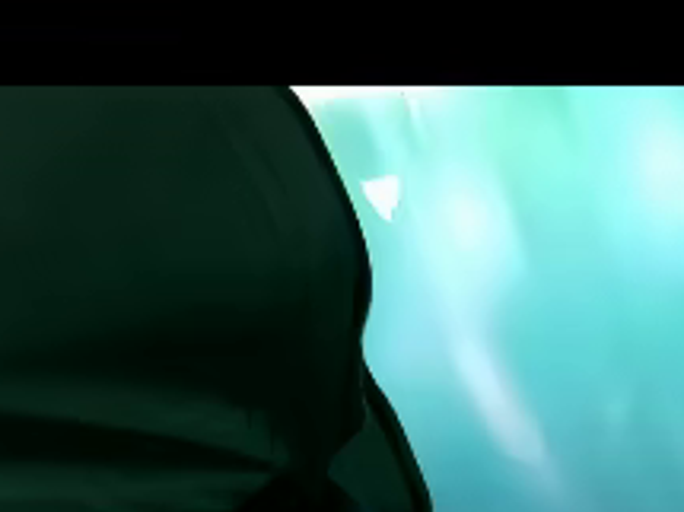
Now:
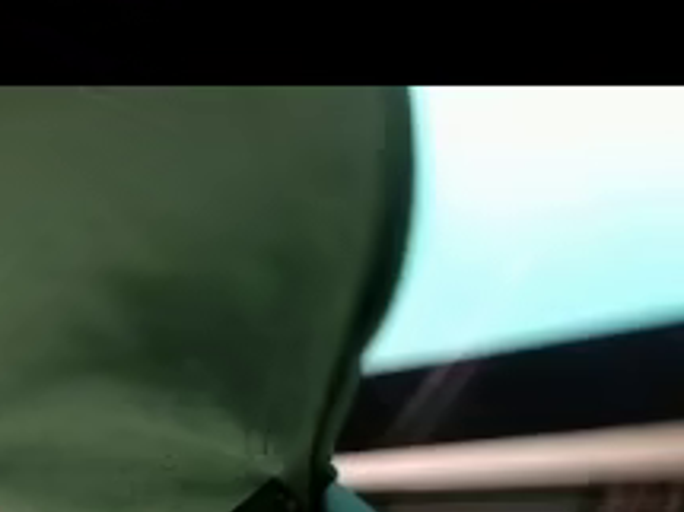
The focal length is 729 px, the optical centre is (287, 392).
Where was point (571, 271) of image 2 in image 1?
out of view
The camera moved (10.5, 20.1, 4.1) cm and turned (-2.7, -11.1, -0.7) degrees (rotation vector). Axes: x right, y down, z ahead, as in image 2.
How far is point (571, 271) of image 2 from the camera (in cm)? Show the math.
In image 1: out of view, so can't triangulate
Estimated depth ~ 22.1 cm
